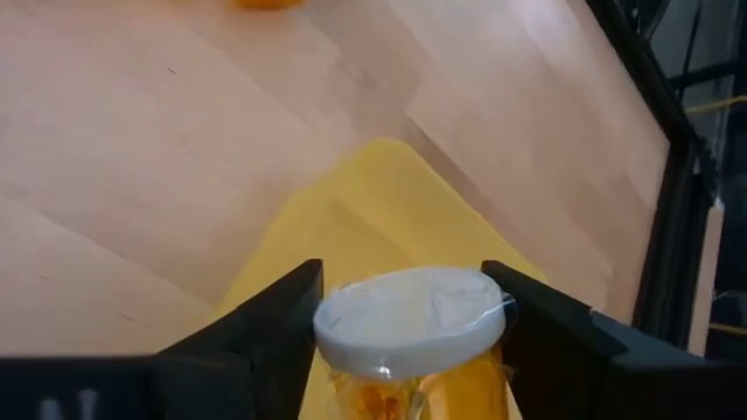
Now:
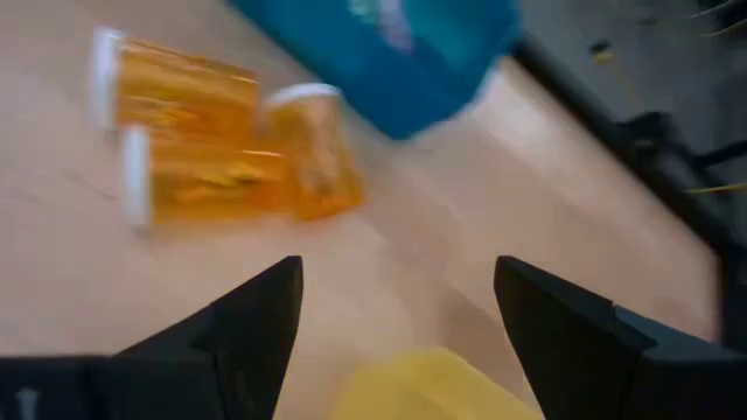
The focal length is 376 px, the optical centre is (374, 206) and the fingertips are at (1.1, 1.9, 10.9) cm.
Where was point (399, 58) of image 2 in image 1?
out of view
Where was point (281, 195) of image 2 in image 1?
out of view
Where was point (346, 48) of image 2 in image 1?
out of view
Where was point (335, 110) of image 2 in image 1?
out of view
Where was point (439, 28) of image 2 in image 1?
out of view
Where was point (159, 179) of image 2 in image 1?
out of view
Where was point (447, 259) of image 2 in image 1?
[408, 88]
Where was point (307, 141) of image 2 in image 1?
out of view
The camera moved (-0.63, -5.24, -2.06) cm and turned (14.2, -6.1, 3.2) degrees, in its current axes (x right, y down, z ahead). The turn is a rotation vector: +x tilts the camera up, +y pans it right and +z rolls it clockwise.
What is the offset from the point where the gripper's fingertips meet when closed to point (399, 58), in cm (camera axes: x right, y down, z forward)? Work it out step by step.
In image 1: out of view, so can't triangulate
Depth by eye ≈ 21.5 cm
Right of the camera = (x − centre x) × depth / focal length = (399 − 374) × 21.5 / 376 = 1.4 cm
Down from the camera = (y − centre y) × depth / focal length = (58 − 206) × 21.5 / 376 = -8.5 cm
Offset = (right, down, depth) − fingertips = (1.4, -8.5, 21.5) − (1.1, 1.9, 10.9) = (0.3, -10.4, 10.6) cm
Would closing now pinch that exact spot? no
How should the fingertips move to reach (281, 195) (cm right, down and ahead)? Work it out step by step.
In image 1: out of view, so can't triangulate
Depth by eye ≈ 20.8 cm
Right of the camera = (x − centre x) × depth / focal length = (281 − 374) × 20.8 / 376 = -5.1 cm
Down from the camera = (y − centre y) × depth / focal length = (195 − 206) × 20.8 / 376 = -0.6 cm
Offset = (right, down, depth) − fingertips = (-5.1, -0.6, 20.8) − (1.1, 1.9, 10.9) = (-6.2, -2.5, 9.9) cm
Would closing now pinch that exact spot? no
